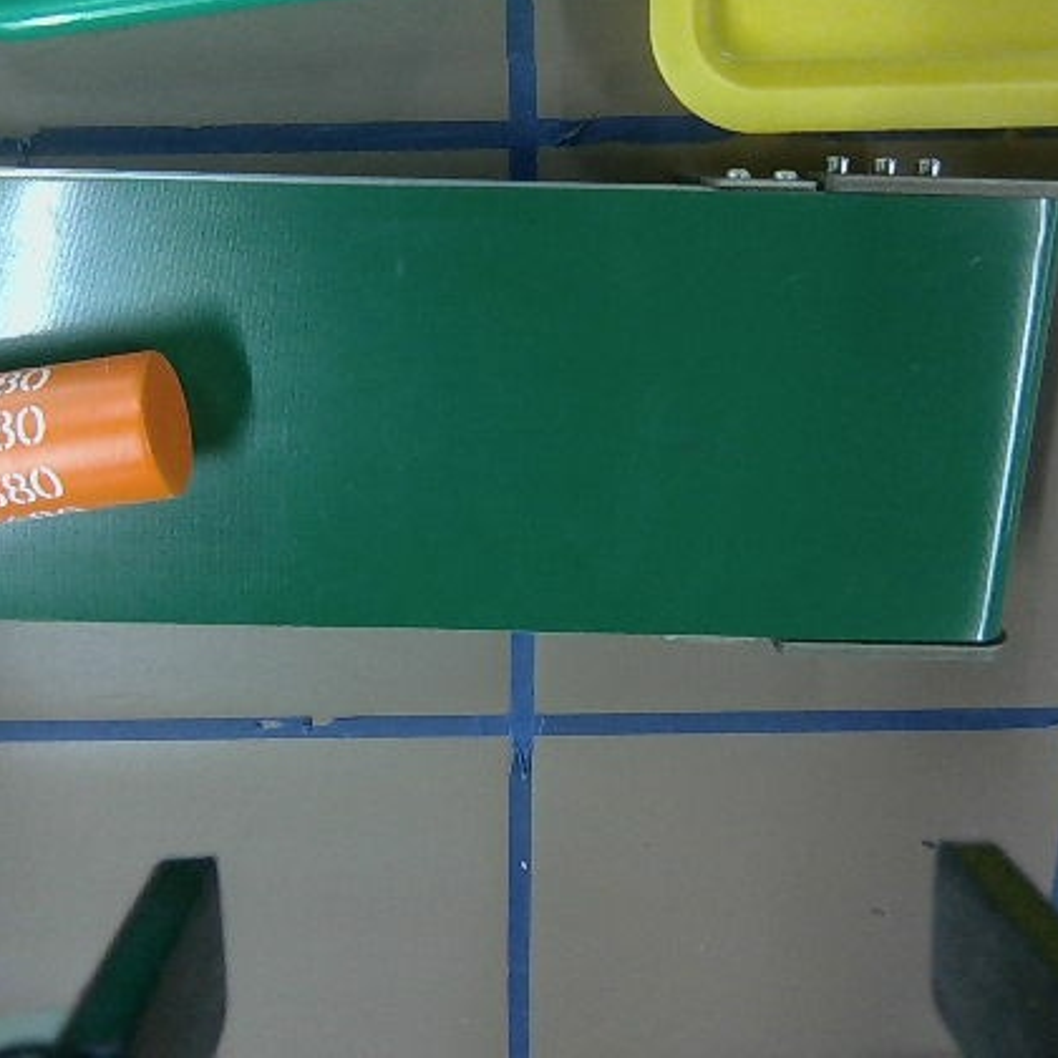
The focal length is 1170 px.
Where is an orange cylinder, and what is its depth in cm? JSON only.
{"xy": [39, 442], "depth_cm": 35.3}
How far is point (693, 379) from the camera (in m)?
0.37
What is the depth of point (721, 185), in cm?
35.9
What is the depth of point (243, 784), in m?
0.50
